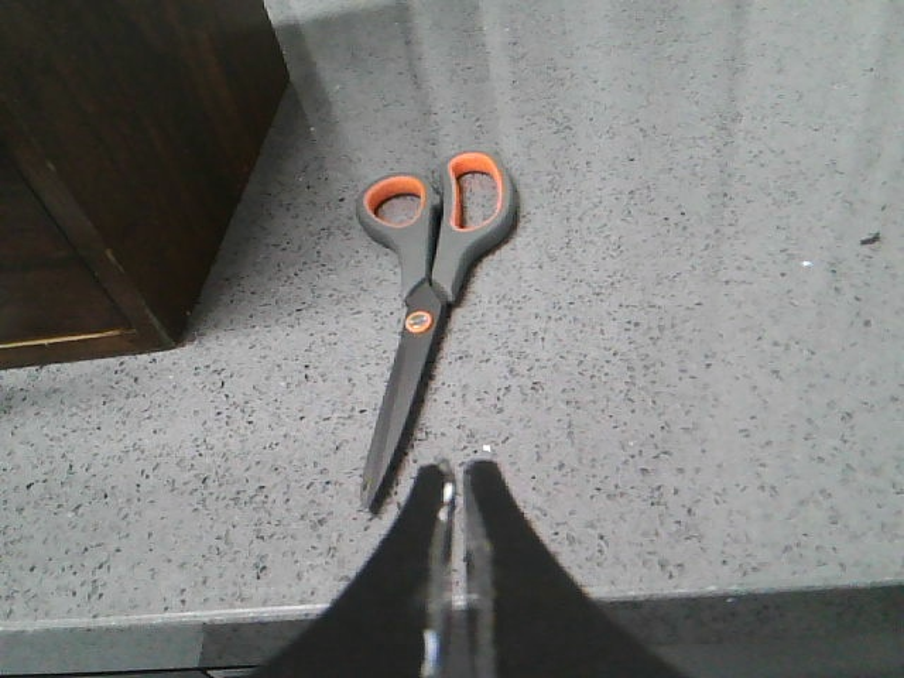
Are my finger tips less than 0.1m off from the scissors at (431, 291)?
No.

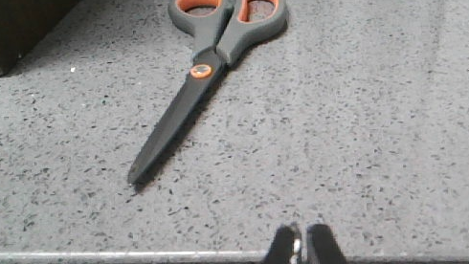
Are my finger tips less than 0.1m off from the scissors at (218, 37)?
No.

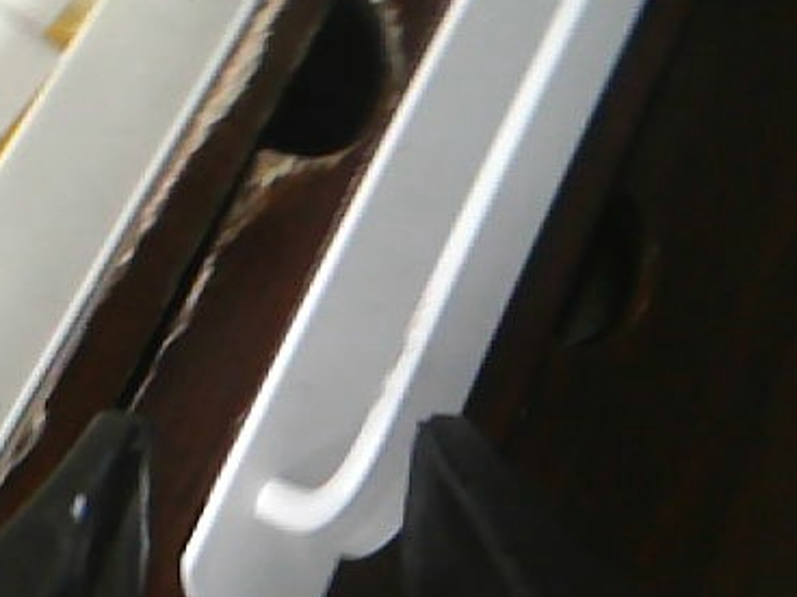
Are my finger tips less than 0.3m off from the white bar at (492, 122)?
Yes.

